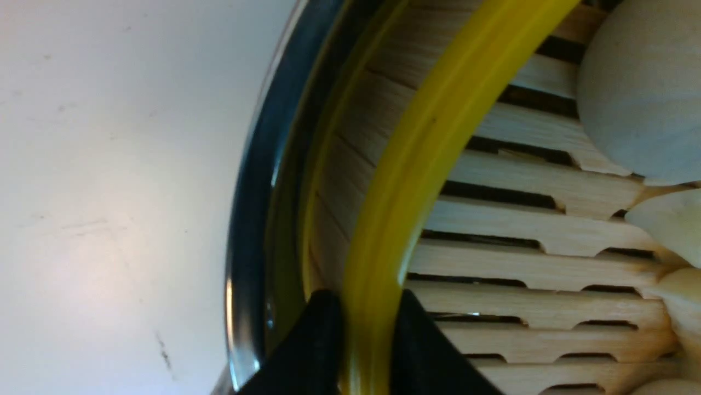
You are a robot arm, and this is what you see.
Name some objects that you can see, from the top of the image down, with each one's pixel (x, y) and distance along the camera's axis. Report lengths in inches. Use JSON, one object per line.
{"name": "white dumpling", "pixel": [638, 96], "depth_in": 4.4}
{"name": "white dumpling", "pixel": [673, 219], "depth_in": 5.8}
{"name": "bamboo steamer rack", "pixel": [525, 256], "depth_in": 5.7}

